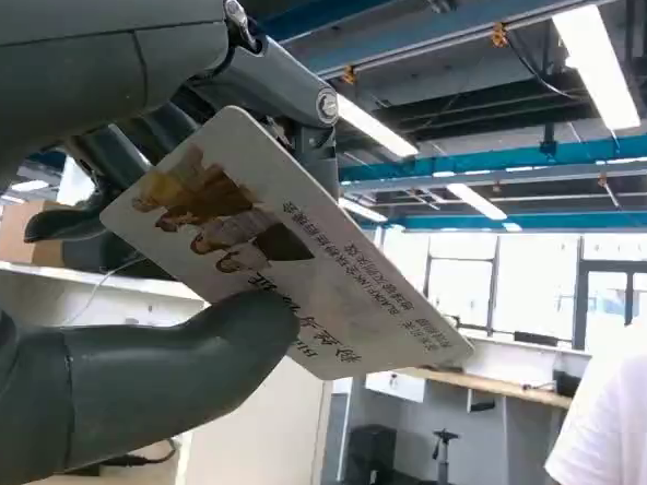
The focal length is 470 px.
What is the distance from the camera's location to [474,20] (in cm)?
209.9

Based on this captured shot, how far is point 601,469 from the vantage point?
1.949 ft

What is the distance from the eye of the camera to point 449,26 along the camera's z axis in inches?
85.46

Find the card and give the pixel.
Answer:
[284, 246]

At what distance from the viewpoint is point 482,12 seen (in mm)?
2088

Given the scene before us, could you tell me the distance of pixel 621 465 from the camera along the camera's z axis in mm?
586
